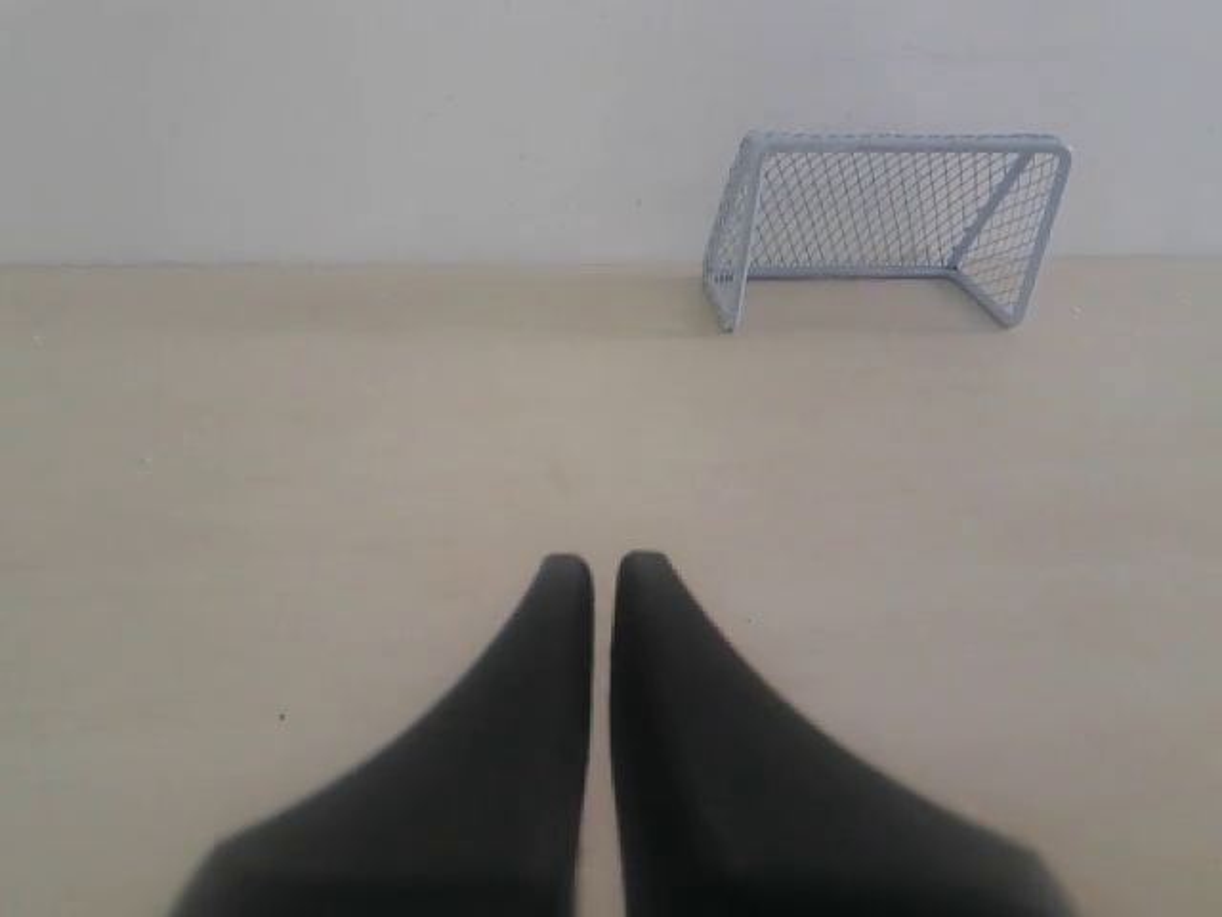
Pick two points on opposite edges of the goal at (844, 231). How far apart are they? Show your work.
Physical size ≈ 21.9 cm
Endpoints: (713, 230), (1049, 233)
Size in pixels = √((1049 − 713)² + (233 − 230)²) = 336 px
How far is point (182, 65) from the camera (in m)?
0.58
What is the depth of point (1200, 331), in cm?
65.1
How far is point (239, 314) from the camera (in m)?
0.60
